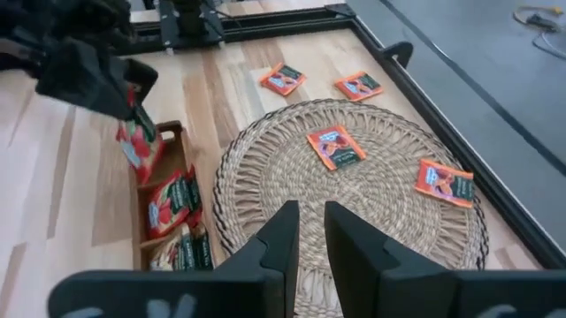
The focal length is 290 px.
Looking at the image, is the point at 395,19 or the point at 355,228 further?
the point at 395,19

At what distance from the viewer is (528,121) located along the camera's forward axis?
74.33 inches

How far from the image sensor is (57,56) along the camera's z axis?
244 mm

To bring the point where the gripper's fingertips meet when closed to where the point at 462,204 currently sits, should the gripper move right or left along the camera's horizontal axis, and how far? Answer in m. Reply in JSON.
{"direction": "right", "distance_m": 0.236}

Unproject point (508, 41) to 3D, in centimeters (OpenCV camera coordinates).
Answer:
(193.6, -103.5, 245.3)

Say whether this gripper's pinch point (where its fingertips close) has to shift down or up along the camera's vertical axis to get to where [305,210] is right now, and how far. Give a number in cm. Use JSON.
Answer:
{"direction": "down", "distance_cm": 4.9}

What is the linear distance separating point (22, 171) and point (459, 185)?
0.63m

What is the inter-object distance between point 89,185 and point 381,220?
0.40 metres

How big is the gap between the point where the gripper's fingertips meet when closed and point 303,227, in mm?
272

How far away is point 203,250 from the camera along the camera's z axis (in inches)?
11.19

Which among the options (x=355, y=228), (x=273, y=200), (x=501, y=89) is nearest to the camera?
(x=355, y=228)

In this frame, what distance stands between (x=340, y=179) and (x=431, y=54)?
232.8cm

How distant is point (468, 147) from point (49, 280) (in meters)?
0.59

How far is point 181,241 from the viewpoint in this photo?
0.955ft

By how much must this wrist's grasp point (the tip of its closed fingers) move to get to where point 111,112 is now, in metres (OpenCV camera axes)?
(-0.169, -0.063, 0.153)

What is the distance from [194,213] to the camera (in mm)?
314

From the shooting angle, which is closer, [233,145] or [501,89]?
[233,145]

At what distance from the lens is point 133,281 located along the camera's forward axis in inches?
1.42

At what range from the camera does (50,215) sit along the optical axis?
369 millimetres

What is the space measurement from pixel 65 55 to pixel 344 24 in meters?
0.59

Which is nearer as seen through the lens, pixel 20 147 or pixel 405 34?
pixel 20 147

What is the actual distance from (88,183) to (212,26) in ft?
1.31

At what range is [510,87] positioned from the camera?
2.09 meters

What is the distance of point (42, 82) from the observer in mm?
247

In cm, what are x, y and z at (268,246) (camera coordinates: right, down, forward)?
(-0.4, 2.1, 6.9)

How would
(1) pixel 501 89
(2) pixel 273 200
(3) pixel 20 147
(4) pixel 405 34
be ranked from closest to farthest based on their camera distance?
(2) pixel 273 200
(3) pixel 20 147
(1) pixel 501 89
(4) pixel 405 34

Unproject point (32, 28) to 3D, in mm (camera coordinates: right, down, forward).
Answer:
(-205, -108, 232)
